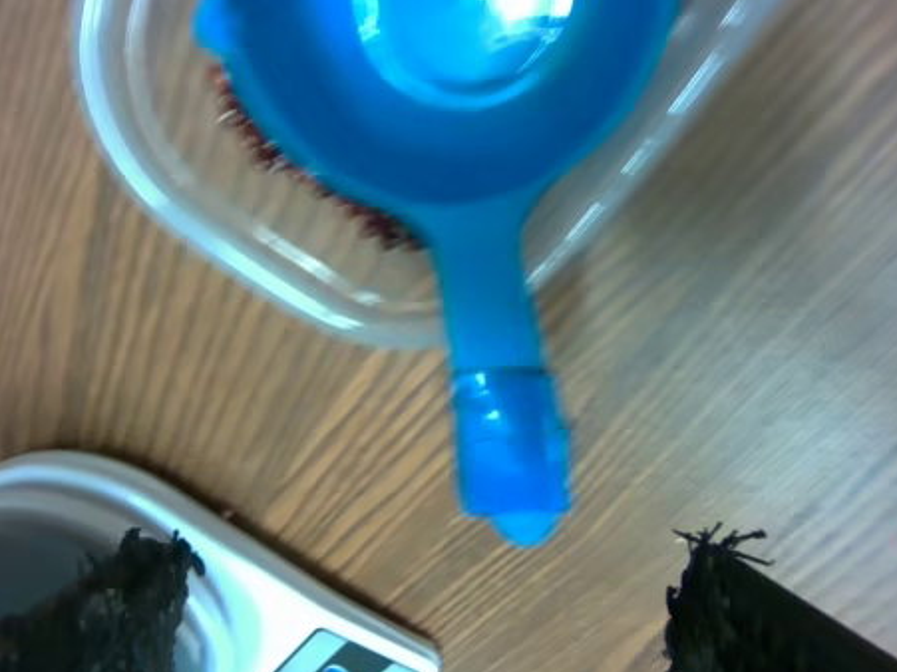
Input: To reach the white scale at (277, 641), how far do I go left or right, up or down, forward or back?
1. right 73 millimeters, down 172 millimeters, forward 133 millimeters
2. right 73 millimeters, up 172 millimeters, forward 133 millimeters
3. left 73 millimeters, up 172 millimeters, forward 133 millimeters
4. left 73 millimeters, down 172 millimeters, forward 133 millimeters
Output: 4
Input: Does the blue scoop lie closer than 60 millimeters to the tips of the claw?
1. No
2. Yes
Output: 1
